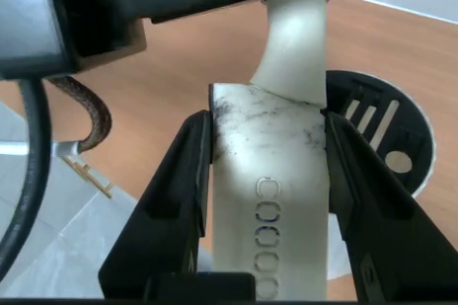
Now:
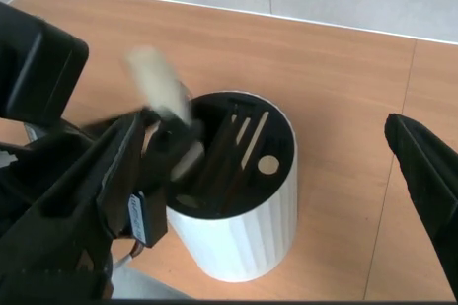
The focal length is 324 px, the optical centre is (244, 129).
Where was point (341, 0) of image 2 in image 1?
out of view
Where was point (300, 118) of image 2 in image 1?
hidden
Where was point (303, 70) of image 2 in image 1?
[397, 63]
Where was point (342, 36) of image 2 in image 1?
[445, 31]
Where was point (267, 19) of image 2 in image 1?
[358, 2]
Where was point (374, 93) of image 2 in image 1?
out of view
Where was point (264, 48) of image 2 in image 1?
[353, 34]
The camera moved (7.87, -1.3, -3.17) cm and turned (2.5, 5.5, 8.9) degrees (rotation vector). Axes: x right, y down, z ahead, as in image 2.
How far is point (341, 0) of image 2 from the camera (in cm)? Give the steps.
Match in image 1: out of view, so can't triangulate
Estimated depth ≈ 61.7 cm
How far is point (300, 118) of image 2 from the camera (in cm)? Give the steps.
Match in image 1: hidden, so can't triangulate
Estimated depth ≈ 54.6 cm
